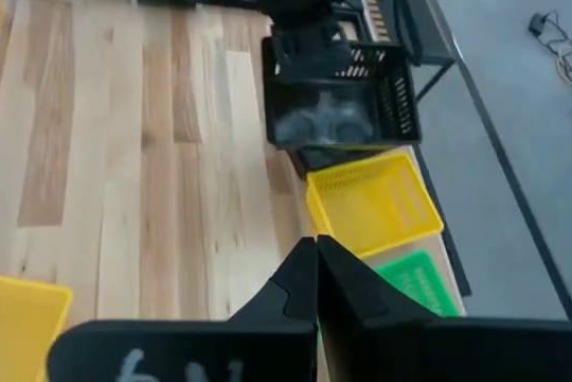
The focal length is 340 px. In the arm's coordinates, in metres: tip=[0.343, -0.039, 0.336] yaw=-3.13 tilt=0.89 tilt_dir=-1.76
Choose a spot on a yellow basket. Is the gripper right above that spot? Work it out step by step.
Yellow basket: pixel (369, 202)
Where the gripper would land: (219, 346)
Error right in the picture ~ 0.194 m
Error up in the picture ~ 0.193 m
Picture right, in the arm's axes = (cos(yaw), sin(yaw)) = (cos(-3.13), sin(-3.13)) = (-1.000, -0.012)
Picture up, in the arm's axes = (-sin(yaw), cos(yaw)) = (0.012, -1.000)
Move = error right * picture right + error up * picture up = 0.194 * (-1.000, -0.012) + 0.193 * (0.012, -1.000) = (-0.192, -0.195) m
Goal = tip + move = (0.343, -0.039) + (-0.192, -0.195) = (0.151, -0.234) m
Length of the move = sqrt((-0.192)**2 + (-0.195)**2) = 0.274 m
Lined up (within 0.02 m)? 0.274 >= 0.02, so no
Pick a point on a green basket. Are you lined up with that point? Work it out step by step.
Green basket: pixel (411, 275)
Where the gripper would land: (219, 346)
Error right in the picture ~ 0.214 m
Error up in the picture ~ 0.076 m
Picture right, in the arm's axes = (cos(yaw), sin(yaw)) = (cos(-3.13), sin(-3.13)) = (-1.000, -0.012)
Picture up, in the arm's axes = (-sin(yaw), cos(yaw)) = (0.012, -1.000)
Move = error right * picture right + error up * picture up = 0.214 * (-1.000, -0.012) + 0.076 * (0.012, -1.000) = (-0.213, -0.079) m
Goal = tip + move = (0.343, -0.039) + (-0.213, -0.079) = (0.130, -0.118) m
Length of the move = sqrt((-0.213)**2 + (-0.079)**2) = 0.227 m
Lined up (within 0.02 m)? 0.227 >= 0.02, so no
